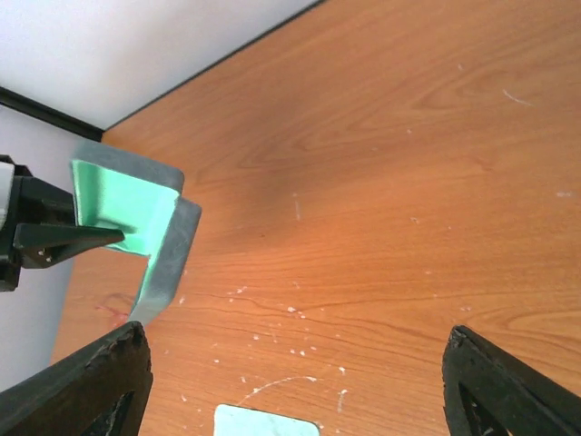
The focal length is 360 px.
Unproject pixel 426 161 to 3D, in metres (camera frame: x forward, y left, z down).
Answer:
(0.311, -0.119, -0.048)

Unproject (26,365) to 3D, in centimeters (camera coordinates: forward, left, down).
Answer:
(73.0, 54.8, 31.0)

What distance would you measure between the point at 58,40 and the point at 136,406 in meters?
0.717

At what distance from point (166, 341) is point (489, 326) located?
399 mm

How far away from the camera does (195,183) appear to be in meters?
0.537

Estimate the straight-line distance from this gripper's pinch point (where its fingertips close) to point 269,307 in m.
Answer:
0.295

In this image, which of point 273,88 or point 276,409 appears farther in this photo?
point 273,88

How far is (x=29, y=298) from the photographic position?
2.447 feet

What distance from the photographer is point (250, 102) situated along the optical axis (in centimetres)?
50.1

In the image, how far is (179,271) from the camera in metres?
0.216

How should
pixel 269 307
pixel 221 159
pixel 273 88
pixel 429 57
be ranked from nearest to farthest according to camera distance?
pixel 429 57
pixel 269 307
pixel 273 88
pixel 221 159

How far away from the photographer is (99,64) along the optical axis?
65.5 centimetres

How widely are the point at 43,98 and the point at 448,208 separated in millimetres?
871

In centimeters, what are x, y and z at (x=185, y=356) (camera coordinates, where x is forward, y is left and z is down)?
(44.9, 13.3, 17.8)

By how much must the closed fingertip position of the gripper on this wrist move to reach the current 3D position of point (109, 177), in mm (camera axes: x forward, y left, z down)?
(126, 115, -57)

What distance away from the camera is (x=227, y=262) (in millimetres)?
443

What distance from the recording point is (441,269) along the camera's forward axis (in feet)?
0.918

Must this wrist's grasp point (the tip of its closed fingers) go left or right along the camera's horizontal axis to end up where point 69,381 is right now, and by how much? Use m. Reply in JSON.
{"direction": "left", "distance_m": 0.041}

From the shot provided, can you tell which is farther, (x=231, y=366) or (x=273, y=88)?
(x=273, y=88)

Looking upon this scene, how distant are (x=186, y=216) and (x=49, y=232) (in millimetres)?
131

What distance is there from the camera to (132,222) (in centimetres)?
28.0

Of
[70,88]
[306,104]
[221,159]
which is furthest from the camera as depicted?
[70,88]

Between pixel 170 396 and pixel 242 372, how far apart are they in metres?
0.135

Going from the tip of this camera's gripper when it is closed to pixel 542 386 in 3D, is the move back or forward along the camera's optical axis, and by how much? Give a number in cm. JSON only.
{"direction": "back", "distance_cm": 3.3}

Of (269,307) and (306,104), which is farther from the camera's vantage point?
(306,104)

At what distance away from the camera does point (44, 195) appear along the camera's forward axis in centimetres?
28.7

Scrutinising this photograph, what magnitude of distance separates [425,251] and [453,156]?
8.3 cm
